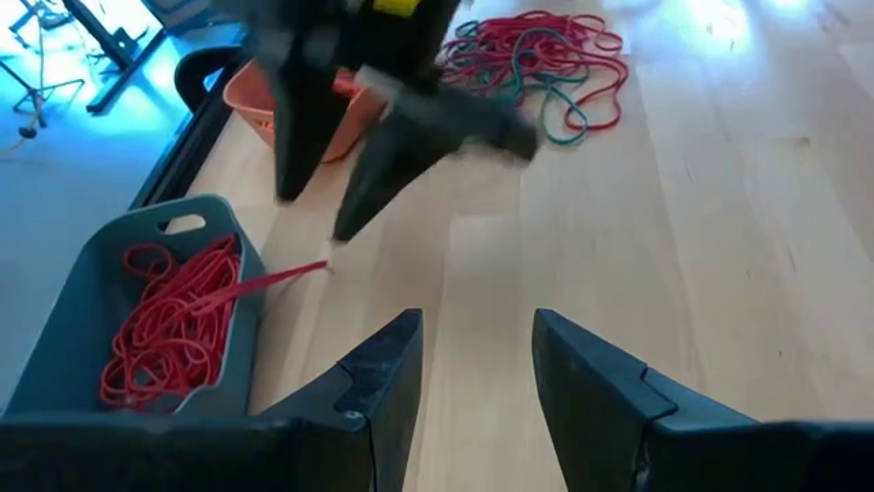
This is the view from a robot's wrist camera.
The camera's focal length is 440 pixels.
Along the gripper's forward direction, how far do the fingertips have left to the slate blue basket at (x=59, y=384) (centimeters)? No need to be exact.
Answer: roughly 11 centimeters
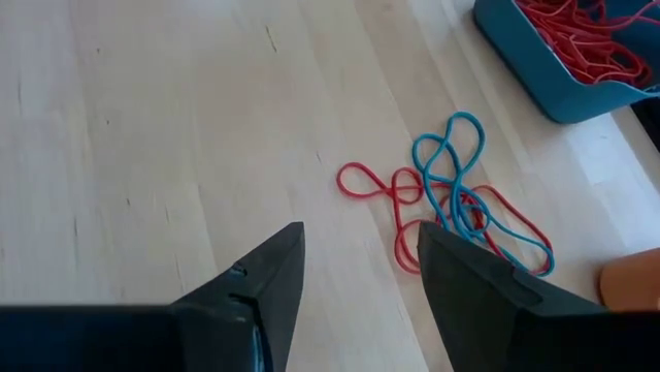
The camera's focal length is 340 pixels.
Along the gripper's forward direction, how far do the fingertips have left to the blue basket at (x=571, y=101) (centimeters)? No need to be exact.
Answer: roughly 16 centimeters
